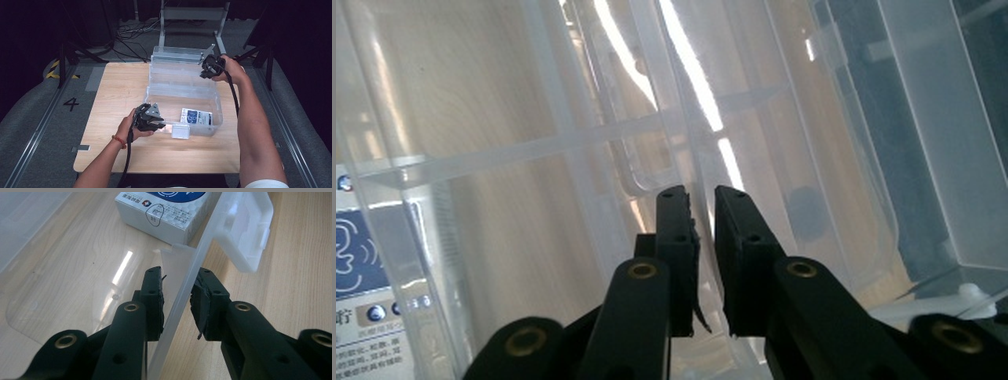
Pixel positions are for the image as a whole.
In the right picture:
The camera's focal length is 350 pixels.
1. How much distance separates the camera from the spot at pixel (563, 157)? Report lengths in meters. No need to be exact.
approx. 0.25 meters
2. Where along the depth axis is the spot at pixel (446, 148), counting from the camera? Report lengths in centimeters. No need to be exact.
approx. 22 centimeters
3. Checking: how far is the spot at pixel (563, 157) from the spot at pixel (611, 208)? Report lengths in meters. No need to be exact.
approx. 0.05 meters
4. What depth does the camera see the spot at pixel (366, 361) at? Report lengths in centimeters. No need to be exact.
approx. 17 centimeters
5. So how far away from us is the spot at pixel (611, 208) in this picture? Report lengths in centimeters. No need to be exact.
approx. 25 centimeters
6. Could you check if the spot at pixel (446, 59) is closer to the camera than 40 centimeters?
yes
